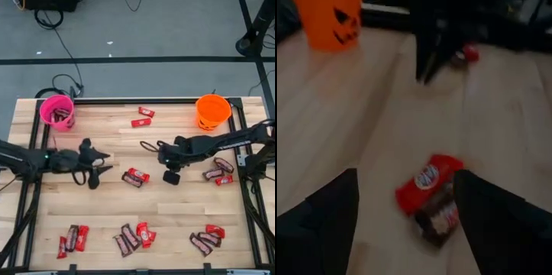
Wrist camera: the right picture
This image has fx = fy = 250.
Prompt: Is the red-wrapped candy bar near column 425, row 182 located at the right of the gripper, in this picture?
Response: Yes

Prompt: Find the distance between the red-wrapped candy bar near column 425, row 182 and the camera.
Response: Its depth is about 26 cm.

